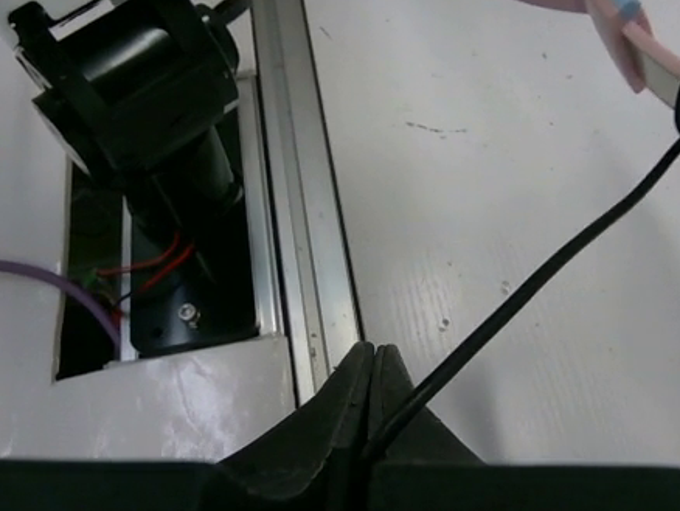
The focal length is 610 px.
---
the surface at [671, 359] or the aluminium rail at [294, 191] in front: surface at [671, 359]
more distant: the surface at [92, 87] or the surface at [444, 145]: surface at [444, 145]
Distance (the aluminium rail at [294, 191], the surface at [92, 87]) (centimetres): 15.9
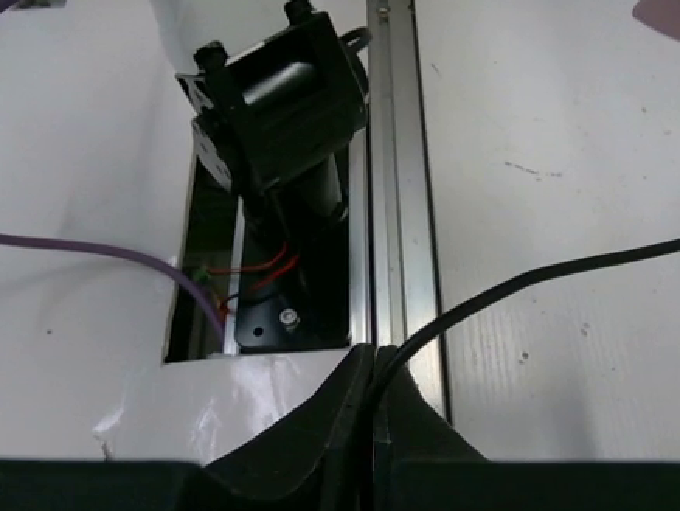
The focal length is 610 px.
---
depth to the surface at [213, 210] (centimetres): 43.0
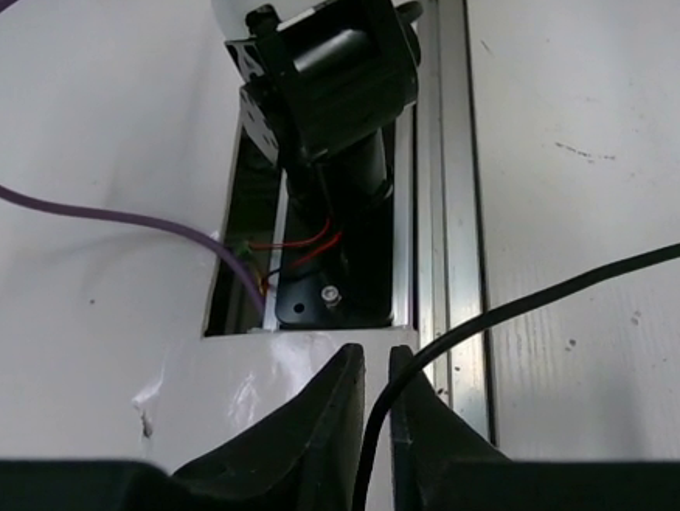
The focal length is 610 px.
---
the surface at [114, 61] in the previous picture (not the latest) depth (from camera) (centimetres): 52.5
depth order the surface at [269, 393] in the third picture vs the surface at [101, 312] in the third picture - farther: surface at [101, 312] in the third picture
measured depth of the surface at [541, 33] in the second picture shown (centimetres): 48.7
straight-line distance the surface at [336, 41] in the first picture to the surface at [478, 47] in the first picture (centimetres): 10.4
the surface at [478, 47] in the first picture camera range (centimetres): 43.6
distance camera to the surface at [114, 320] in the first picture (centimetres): 35.4
